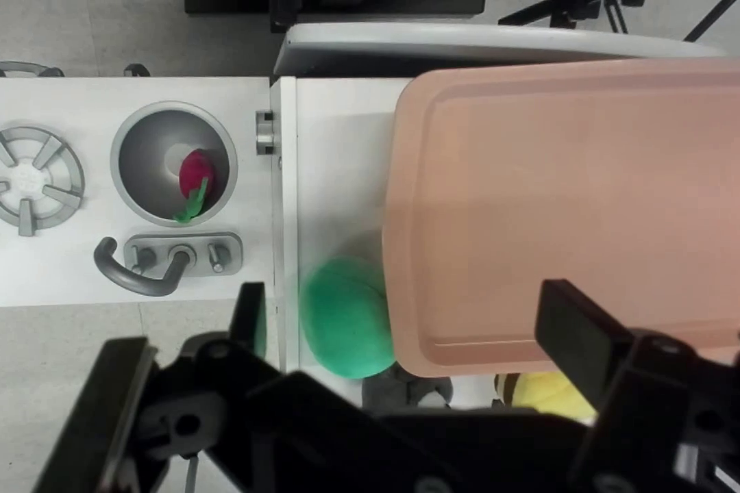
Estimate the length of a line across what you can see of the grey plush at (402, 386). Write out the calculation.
True span ~ 5.7 cm
Opposite edges: (362, 389), (451, 383)
Apparent span = sqrt((451 - 362)**2 + (389 - 383)**2) = 89 px
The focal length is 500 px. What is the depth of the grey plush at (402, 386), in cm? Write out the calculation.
Distance = focal length * true span / apparent span = 500 * 5.7 / 89 = 32.0 cm
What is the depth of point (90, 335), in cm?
122.3
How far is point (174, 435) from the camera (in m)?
0.113
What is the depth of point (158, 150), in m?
0.689
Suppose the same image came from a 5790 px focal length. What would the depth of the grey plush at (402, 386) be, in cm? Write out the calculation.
Distance = focal length * true span / apparent span = 5790 * 5.7 / 89 = 370.8 cm
